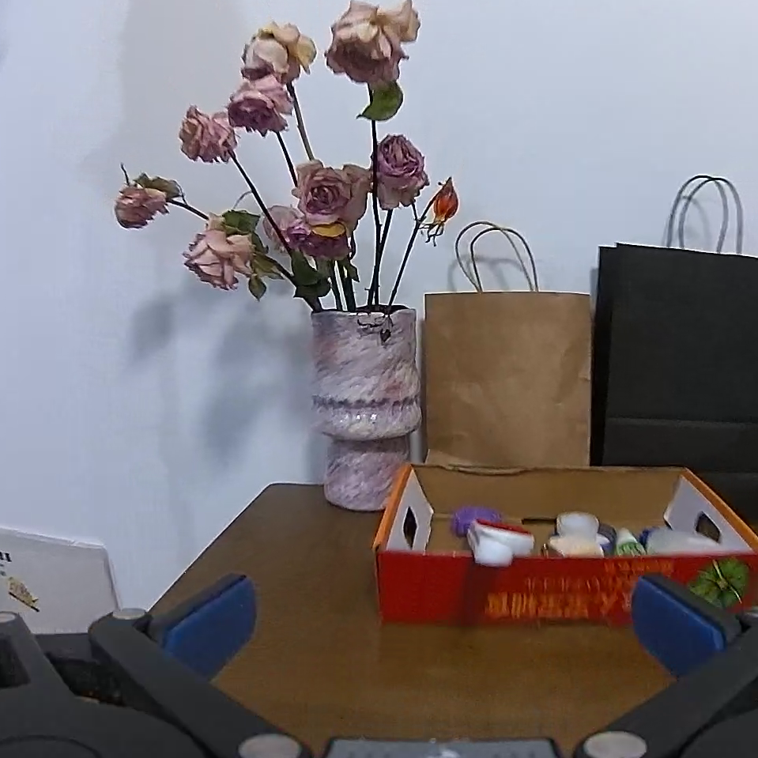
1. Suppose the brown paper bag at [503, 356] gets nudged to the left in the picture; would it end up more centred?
Yes.
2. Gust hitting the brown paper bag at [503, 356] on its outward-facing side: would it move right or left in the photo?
Left.
